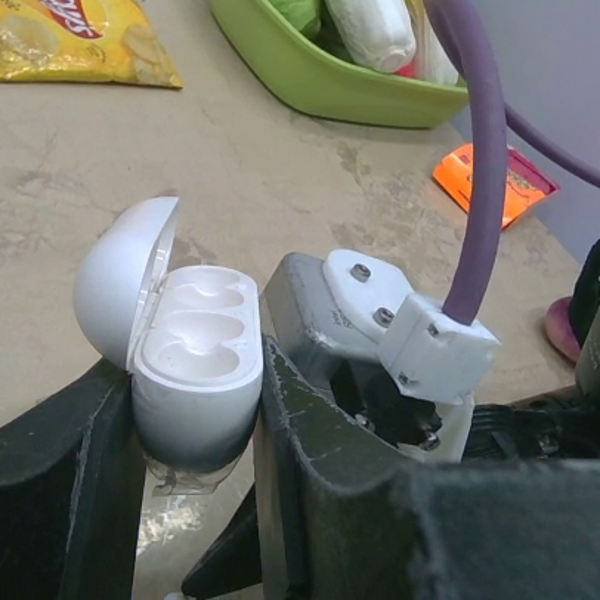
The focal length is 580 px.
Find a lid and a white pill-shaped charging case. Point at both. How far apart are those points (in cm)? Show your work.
Lid: at (127, 260), depth ≈ 10.8 cm
White pill-shaped charging case: at (181, 327), depth ≈ 11.4 cm
Difference across the image ≈ 1.6 cm
Depth difference = 11.4 − 10.8 = 0.6 cm
Straight-line distance = √(difference across the image² + depth difference²) = √(1.6² + 0.6²) = 1.7 cm
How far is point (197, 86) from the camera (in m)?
0.57
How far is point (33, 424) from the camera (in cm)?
8.5
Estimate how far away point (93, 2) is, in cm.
53.3
